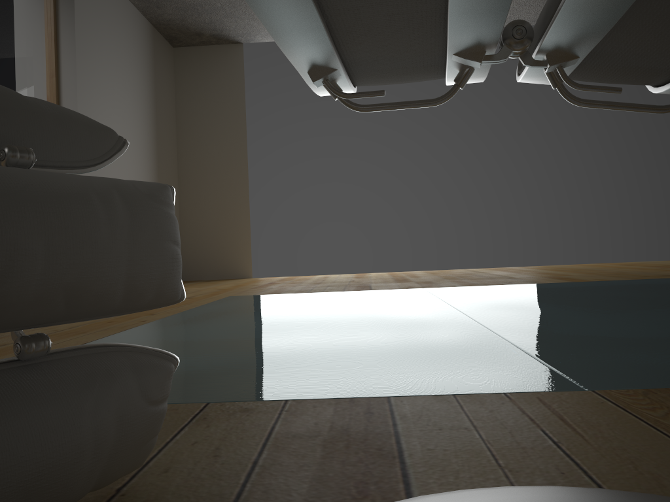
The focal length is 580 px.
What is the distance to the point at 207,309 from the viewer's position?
2525mm

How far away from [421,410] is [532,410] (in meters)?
0.15

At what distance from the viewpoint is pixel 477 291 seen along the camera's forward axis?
284 centimetres

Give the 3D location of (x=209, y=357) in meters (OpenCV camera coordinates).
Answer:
(-0.28, 0.28, 1.29)

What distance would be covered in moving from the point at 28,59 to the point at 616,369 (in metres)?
3.82

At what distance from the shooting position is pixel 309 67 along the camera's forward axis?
391mm

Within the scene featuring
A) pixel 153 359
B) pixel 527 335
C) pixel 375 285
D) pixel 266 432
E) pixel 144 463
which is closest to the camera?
pixel 153 359

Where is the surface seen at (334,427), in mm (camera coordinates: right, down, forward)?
(0, 247, 736)

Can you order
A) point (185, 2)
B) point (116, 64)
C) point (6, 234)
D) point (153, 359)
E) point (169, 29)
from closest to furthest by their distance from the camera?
point (6, 234) < point (153, 359) < point (116, 64) < point (185, 2) < point (169, 29)

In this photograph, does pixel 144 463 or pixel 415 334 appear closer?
pixel 144 463

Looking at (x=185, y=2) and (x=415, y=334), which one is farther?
(x=185, y=2)

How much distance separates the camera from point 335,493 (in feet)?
1.75

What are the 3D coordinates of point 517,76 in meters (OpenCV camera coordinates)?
(0.15, -0.13, 0.48)

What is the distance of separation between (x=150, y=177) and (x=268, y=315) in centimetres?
349

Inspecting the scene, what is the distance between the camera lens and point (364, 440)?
683 millimetres

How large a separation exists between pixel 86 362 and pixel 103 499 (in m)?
0.14

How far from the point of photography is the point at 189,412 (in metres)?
0.84

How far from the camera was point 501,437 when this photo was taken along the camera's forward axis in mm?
670

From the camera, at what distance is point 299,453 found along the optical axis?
0.65m

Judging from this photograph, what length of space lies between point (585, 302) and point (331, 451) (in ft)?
5.71

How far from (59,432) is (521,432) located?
50 centimetres

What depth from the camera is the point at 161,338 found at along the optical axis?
1.66m

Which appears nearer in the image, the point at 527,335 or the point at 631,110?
the point at 631,110
